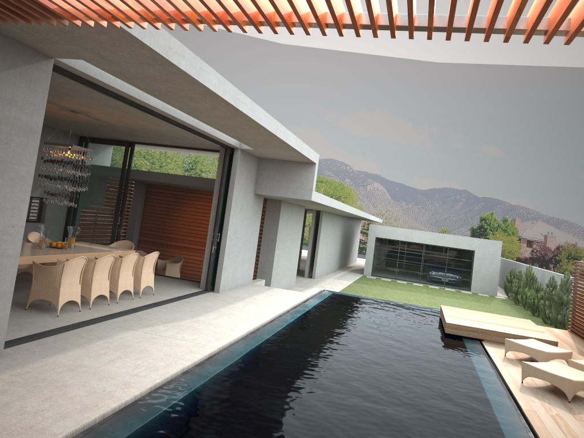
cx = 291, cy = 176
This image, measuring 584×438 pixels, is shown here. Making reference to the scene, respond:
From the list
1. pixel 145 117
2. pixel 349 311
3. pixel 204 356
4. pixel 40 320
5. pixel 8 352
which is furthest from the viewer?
pixel 349 311

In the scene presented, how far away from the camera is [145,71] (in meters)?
5.63

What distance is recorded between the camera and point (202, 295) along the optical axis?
10673mm

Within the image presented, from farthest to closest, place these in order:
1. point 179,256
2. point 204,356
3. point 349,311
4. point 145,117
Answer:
point 179,256, point 349,311, point 145,117, point 204,356

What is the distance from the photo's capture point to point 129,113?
870 centimetres

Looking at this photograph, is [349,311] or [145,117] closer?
[145,117]

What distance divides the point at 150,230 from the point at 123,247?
565 centimetres

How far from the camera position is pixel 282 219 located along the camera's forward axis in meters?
15.7

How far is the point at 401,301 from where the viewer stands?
18465 mm

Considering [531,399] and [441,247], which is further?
[441,247]

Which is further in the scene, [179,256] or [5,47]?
[179,256]

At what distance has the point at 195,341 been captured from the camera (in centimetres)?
695

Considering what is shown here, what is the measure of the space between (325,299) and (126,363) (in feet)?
23.7

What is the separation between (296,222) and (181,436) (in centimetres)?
1343

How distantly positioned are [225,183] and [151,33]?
6895 millimetres

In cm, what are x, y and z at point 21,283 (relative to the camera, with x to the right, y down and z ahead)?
(-493, 195, 921)

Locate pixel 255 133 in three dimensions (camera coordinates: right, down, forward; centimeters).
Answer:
(-66, -77, 905)

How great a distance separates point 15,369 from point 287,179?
8200 millimetres

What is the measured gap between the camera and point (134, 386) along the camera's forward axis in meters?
5.00

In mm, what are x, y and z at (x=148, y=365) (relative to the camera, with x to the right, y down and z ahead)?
(-1625, 2136, 5710)

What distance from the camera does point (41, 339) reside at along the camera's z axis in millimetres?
6134

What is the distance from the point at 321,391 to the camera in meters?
5.63

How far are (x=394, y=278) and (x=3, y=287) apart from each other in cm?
2375
